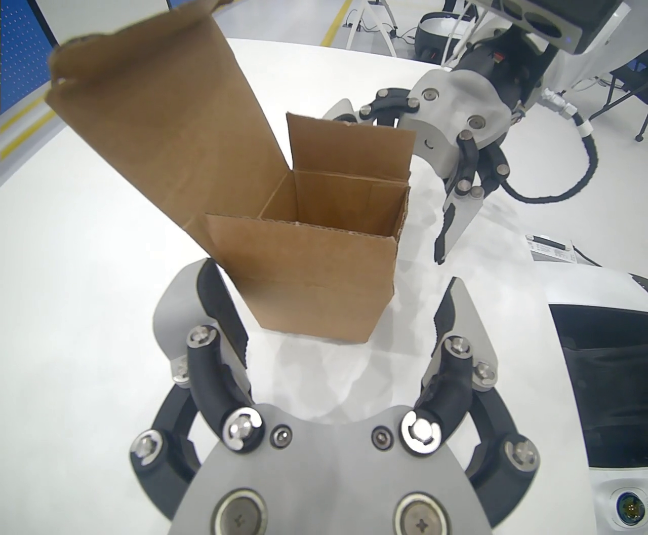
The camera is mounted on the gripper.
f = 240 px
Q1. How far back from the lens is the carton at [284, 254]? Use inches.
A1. 3.7

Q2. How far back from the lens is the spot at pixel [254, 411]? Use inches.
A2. 2.4

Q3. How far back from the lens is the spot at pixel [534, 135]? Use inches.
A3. 64.1

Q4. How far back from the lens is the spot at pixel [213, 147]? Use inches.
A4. 4.0

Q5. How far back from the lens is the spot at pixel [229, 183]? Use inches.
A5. 4.4

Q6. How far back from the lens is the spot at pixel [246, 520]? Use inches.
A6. 1.8

